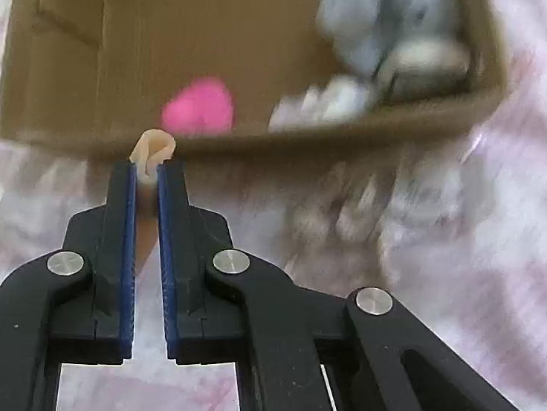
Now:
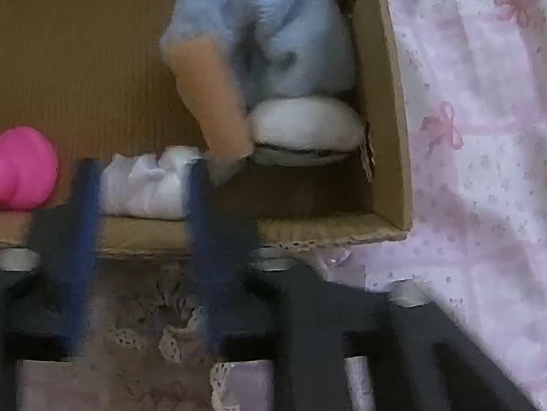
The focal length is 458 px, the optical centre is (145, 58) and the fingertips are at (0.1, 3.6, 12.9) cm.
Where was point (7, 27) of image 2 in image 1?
[177, 8]
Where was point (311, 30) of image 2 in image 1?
out of view
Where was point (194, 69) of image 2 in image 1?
[351, 22]
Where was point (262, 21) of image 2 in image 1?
out of view
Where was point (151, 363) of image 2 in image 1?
[330, 241]
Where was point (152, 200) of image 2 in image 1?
[320, 121]
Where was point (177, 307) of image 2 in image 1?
[348, 195]
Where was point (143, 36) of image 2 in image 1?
[298, 11]
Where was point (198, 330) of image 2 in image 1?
[366, 208]
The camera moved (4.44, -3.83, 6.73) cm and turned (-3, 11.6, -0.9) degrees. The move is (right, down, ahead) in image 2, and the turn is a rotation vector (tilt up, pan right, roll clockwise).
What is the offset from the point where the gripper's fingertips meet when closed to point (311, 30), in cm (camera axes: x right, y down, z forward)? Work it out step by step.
Same point in image 1: out of view, so can't triangulate
Depth by eye ≈ 16.1 cm
Right of the camera ≈ 6.1 cm
Down from the camera ≈ -1.0 cm
From the fingertips = (right, down, depth) - fingertips = (6.1, -1.0, 16.1) - (0.1, 3.6, 12.9) = (6.0, -4.6, 3.2) cm
Between the fingers? no
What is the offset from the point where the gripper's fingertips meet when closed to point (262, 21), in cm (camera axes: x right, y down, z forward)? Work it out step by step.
Same point in image 1: out of view, so can't triangulate
Depth by eye ≈ 16.9 cm
Right of the camera = (x - centre x) · depth / focal length = (262 - 145) · 16.9 / 458 = 4.3 cm
Down from the camera = (y - centre y) · depth / focal length = (21 - 58) · 16.9 / 458 = -1.4 cm
From the fingertips = (right, down, depth) - fingertips = (4.3, -1.4, 16.9) - (0.1, 3.6, 12.9) = (4.2, -5.0, 4.0) cm
Between the fingers? no
